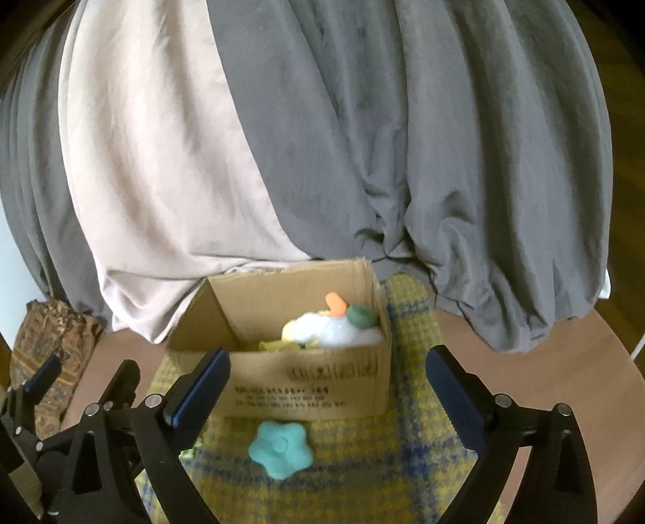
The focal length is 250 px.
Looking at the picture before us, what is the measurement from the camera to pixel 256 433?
0.27 metres

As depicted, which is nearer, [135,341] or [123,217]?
[123,217]

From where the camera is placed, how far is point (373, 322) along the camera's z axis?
24.2 cm

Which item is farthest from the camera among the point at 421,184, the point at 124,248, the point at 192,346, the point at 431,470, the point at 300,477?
the point at 124,248

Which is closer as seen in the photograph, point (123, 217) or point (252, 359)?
point (252, 359)

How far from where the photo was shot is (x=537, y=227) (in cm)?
26.9

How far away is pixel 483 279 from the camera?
395mm

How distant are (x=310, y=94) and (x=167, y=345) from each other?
359 mm

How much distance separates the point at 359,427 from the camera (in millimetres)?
260

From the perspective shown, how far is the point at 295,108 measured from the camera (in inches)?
12.21

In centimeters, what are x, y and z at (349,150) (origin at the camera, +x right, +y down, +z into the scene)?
(3.9, -16.7, 34.7)

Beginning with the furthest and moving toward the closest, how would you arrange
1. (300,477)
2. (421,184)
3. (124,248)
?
1. (124,248)
2. (421,184)
3. (300,477)

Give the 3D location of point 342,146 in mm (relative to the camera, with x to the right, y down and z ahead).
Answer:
(28, -166, 334)

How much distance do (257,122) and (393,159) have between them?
0.771 feet

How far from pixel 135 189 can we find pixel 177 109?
0.550 feet

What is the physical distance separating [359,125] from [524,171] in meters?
0.25

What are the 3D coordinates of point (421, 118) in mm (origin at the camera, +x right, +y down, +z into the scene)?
(126, -188, 271)

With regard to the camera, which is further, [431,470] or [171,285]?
[171,285]

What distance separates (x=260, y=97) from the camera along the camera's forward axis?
325 millimetres

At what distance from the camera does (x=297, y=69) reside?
0.885 ft

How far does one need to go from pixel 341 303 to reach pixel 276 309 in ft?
0.33

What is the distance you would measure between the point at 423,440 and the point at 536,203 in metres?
0.35

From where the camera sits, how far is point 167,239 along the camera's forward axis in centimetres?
42.7
